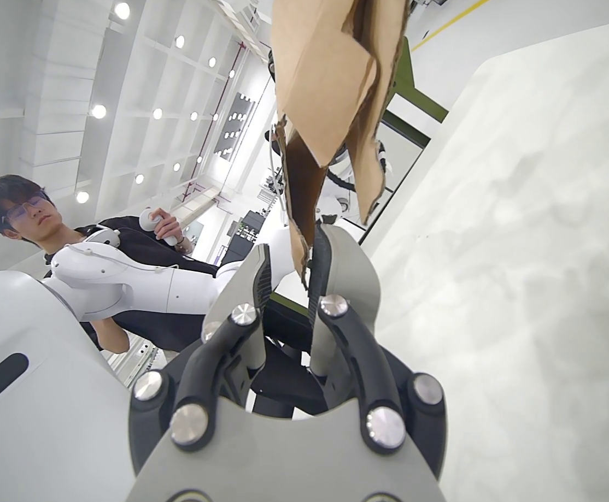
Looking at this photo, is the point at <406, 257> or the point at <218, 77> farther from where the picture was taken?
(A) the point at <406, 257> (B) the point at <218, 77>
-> (B)
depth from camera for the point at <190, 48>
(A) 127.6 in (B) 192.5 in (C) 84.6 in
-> (B)
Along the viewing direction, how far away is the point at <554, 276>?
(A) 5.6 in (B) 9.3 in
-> (B)
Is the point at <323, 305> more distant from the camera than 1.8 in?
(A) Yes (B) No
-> (A)
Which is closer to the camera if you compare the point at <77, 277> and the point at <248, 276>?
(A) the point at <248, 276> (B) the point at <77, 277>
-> (A)
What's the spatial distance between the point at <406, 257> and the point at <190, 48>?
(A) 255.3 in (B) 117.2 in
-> (A)
